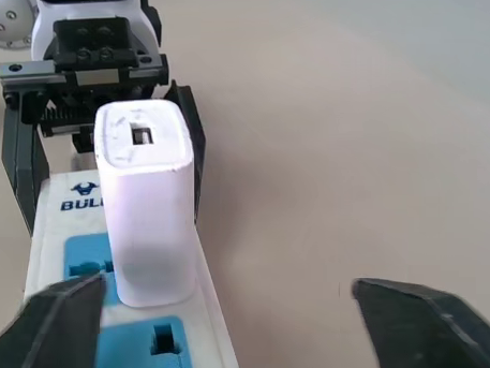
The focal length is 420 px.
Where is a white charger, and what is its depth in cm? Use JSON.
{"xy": [144, 206], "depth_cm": 11.0}
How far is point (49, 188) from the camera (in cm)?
17.1
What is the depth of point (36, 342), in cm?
6.6
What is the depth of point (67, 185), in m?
0.171
